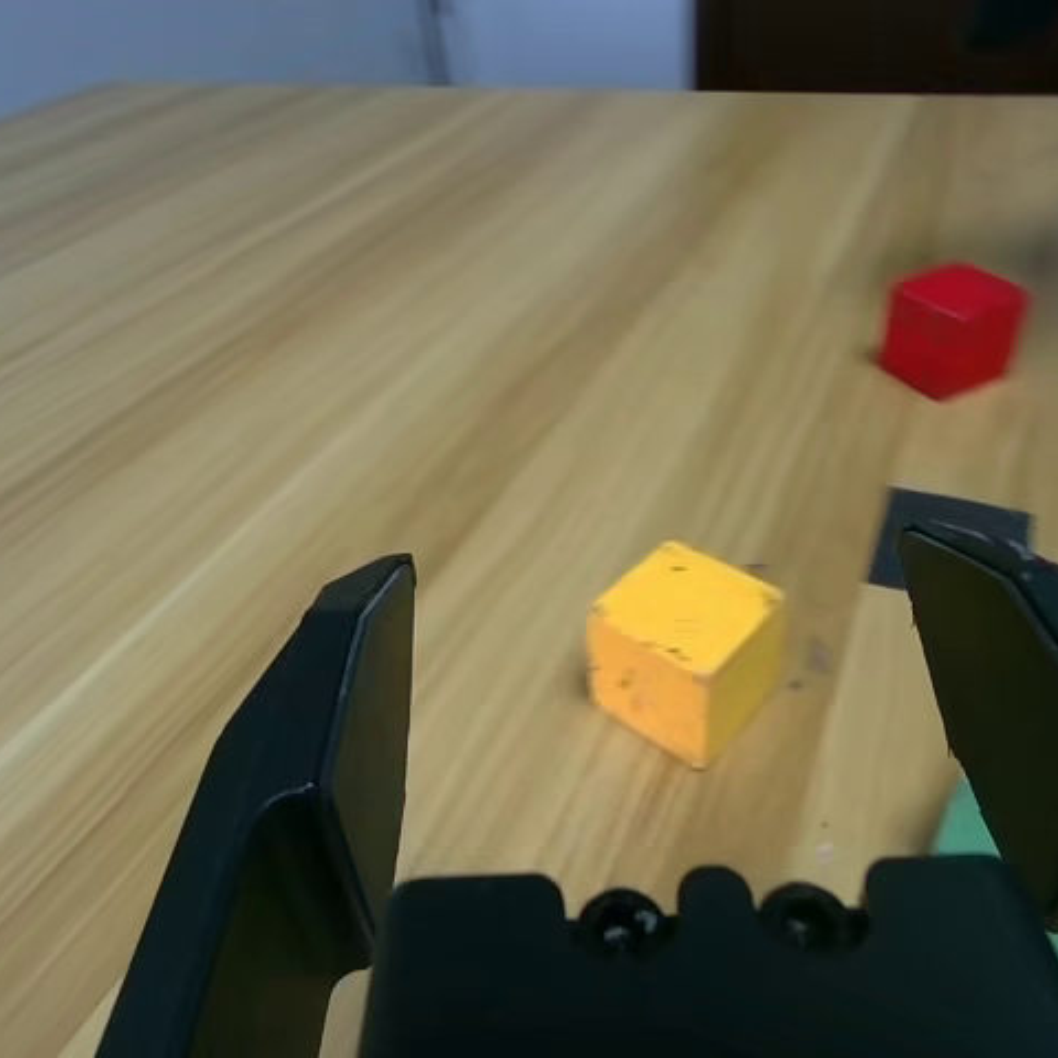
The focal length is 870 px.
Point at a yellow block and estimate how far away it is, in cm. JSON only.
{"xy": [684, 646], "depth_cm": 21.9}
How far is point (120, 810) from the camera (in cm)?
23.6
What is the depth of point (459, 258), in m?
0.523
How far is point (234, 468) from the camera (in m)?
0.367
